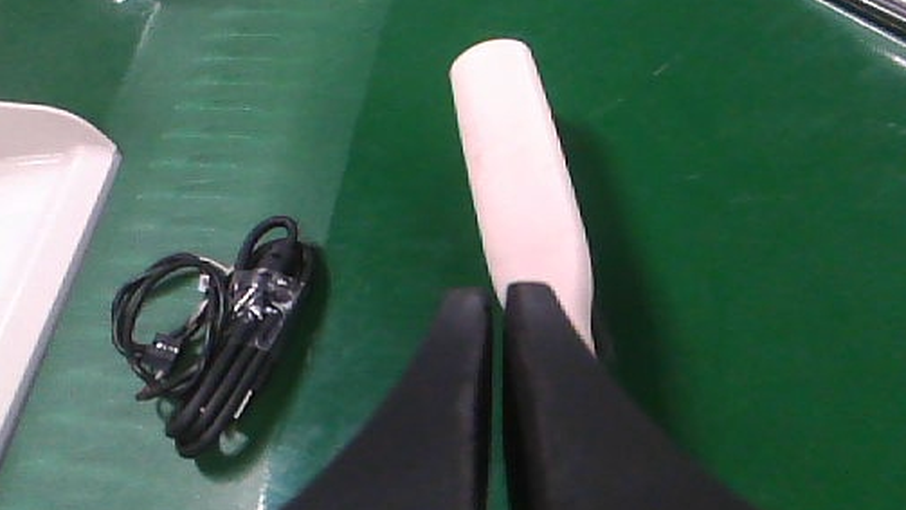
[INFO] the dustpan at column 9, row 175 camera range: 0.471 m
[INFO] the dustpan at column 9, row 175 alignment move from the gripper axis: Left by 0.250 m, down by 0.121 m
